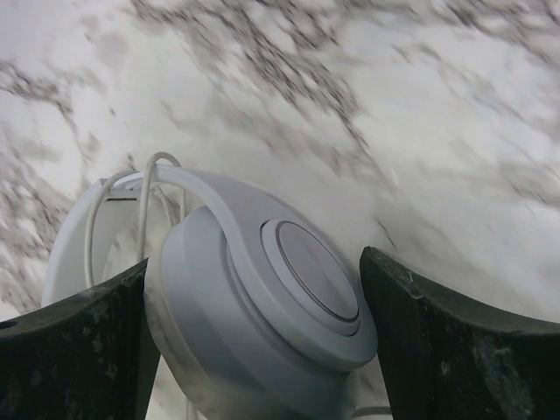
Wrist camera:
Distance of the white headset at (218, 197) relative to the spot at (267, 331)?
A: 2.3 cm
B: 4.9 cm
B: 4.9 cm
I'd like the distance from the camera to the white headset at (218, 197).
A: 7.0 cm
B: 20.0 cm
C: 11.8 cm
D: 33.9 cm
C: 11.8 cm
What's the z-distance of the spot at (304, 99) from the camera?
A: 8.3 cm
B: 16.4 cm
B: 16.4 cm
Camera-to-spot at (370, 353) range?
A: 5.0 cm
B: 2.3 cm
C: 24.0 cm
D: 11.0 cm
D: 11.0 cm
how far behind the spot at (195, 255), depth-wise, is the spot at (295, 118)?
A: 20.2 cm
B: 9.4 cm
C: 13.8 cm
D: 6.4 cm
D: 6.4 cm
